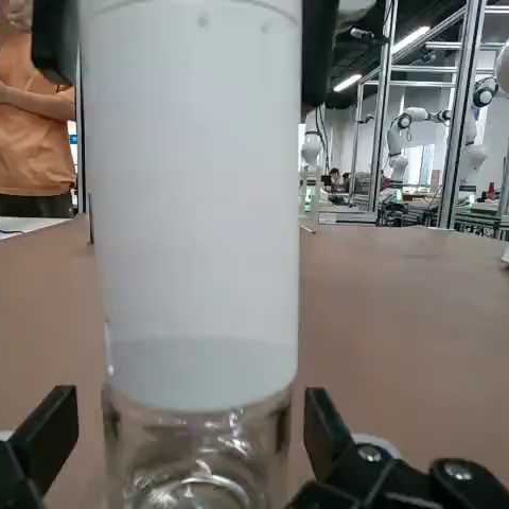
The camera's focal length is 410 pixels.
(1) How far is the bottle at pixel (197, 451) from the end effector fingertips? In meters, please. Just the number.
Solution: 0.045
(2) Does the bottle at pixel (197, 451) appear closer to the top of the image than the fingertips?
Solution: no
